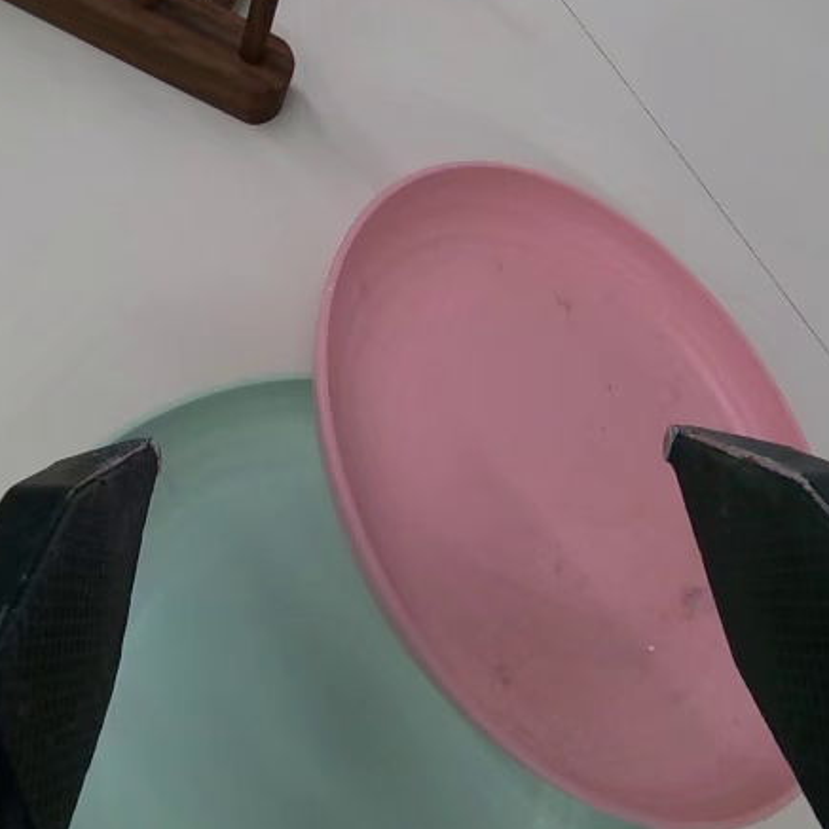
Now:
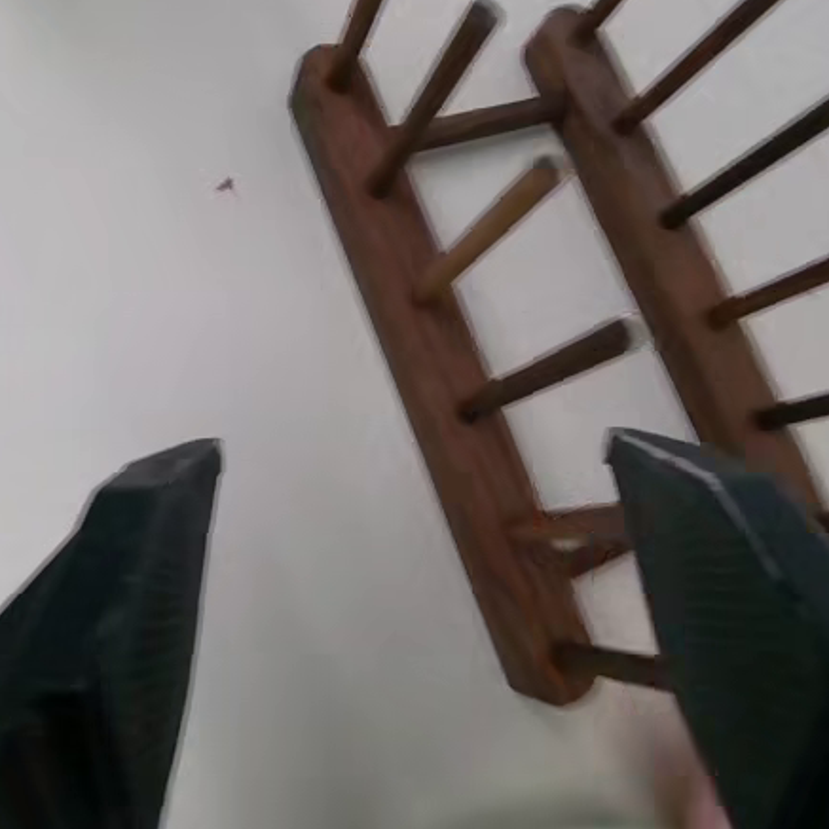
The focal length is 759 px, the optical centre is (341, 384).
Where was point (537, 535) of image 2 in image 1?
moved
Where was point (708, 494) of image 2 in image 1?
on the gripper
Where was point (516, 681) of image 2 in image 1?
moved
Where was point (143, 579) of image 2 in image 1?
on the gripper
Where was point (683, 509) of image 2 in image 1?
on the gripper
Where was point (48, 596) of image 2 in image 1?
on the gripper
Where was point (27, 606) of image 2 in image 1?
on the gripper
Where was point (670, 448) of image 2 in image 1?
on the gripper
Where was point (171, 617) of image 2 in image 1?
on the gripper
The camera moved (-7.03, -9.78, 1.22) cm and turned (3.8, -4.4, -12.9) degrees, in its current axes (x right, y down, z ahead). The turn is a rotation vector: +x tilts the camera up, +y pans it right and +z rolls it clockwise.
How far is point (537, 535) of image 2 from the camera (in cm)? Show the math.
In image 1: it moved, so can't triangulate
Estimated depth ≈ 20.2 cm
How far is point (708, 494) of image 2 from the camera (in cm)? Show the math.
In image 1: it moves with the camera, so can't triangulate
Estimated depth ≈ 7.8 cm
